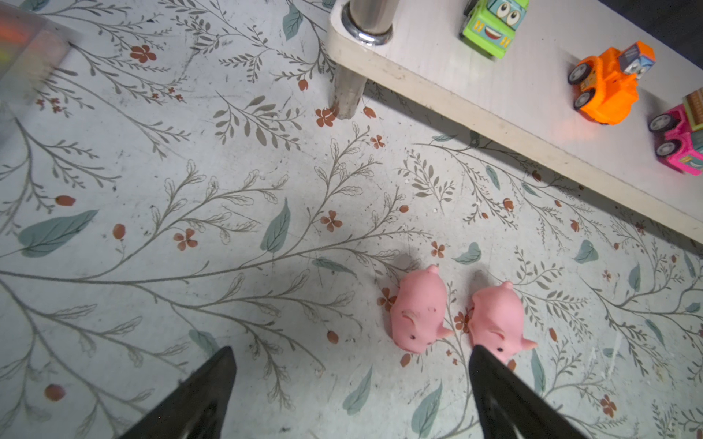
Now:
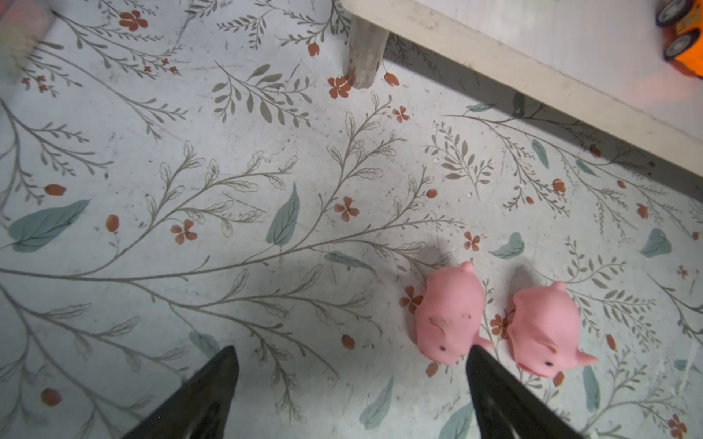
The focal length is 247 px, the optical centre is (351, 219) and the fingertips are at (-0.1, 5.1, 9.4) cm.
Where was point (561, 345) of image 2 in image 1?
[508, 333]
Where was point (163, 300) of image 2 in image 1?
[165, 301]
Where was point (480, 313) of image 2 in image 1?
[444, 308]
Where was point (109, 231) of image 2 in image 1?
[116, 238]
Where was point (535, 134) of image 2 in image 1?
[488, 161]
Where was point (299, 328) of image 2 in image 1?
[289, 325]
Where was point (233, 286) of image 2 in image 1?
[230, 288]
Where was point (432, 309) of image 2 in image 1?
[404, 304]
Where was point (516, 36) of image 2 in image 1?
[464, 87]
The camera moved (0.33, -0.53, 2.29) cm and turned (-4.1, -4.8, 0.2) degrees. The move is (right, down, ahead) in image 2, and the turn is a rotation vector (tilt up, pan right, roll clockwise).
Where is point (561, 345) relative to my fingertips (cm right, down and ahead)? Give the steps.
Same point in image 1: (508, 333)
Lens distortion: small
With the camera's turn undone = (508, 333) rotated by (4.1, 4.8, -0.2) degrees = (534, 318)
Shift in x = 534 - 561 = -27 px
Pixels from centre = 534 - 351 = 183 px
Depth = (focal length * move right - pixels from centre * move ahead) / shift = (247 * 0.33 - 183 * 2.29) / (-27) = (81.51 - 419.07) / (-27) = -337.56 / (-27) = 12.5 cm
Right of the camera ~ 10.6 cm
Down from the camera ~ 6.0 cm
From the fingertips = (right, down, depth) - fingertips = (10.6, 6.0, 12.5) - (-0.1, 5.1, 9.4) = (10.7, 0.9, 3.1) cm
Would the fingertips close on that exact spot? no
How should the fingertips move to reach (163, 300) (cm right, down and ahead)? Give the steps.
Same point in image 1: (165, 301)
Lens distortion: small
With the camera's turn undone = (165, 301) rotated by (4.1, 4.8, -0.2) degrees = (199, 278)
Shift in x = 199 - 163 = 36 px
Pixels from centre = 199 - 351 = -152 px
Depth = (focal length * move right - pixels from centre * move ahead) / shift = (247 * 0.33 - (-152) * 2.29) / 36 = (81.51 - (-348.08)) / 36 = 429.59 / 36 = 11.9 cm
Right of the camera ~ -9.1 cm
Down from the camera ~ 3.7 cm
From the fingertips = (right, down, depth) - fingertips = (-9.1, 3.7, 11.9) - (-0.1, 5.1, 9.4) = (-9.0, -1.4, 2.5) cm
Would the fingertips close on that exact spot? no
